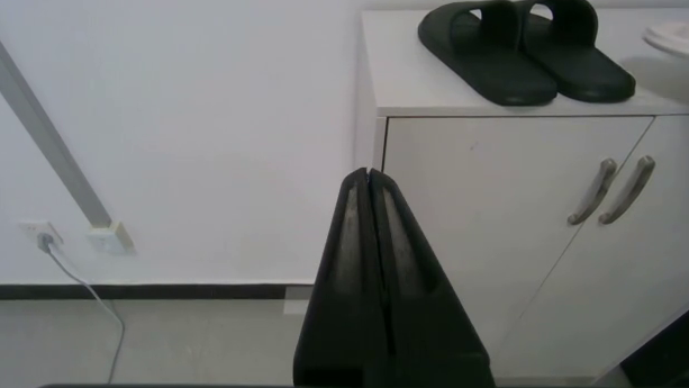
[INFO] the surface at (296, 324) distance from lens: 1.00 meters
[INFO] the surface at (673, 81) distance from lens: 0.40 meters
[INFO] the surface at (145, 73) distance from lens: 0.63 meters
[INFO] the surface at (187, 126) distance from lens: 0.70 meters
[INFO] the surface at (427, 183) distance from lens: 0.41 meters
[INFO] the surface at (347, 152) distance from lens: 0.75 meters
